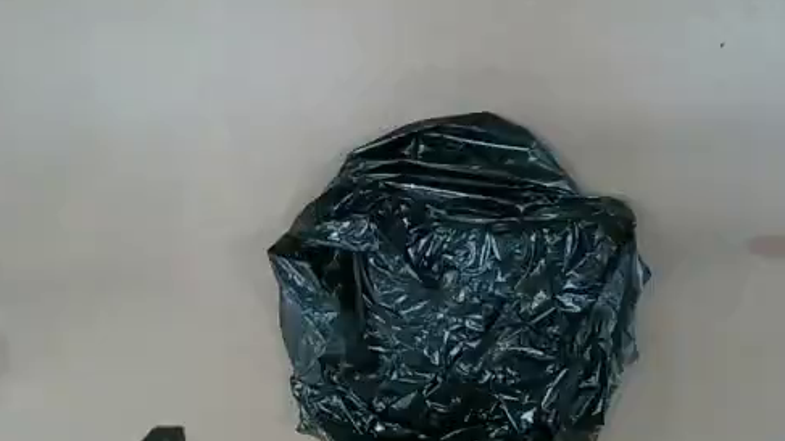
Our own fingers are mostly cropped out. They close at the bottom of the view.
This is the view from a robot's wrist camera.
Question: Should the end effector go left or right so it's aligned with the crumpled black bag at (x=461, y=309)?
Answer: right

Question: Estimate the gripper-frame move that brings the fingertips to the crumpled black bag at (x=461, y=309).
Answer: 2.1 in right; 2.9 in down; 17.0 in forward

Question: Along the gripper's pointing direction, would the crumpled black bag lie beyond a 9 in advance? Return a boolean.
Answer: true

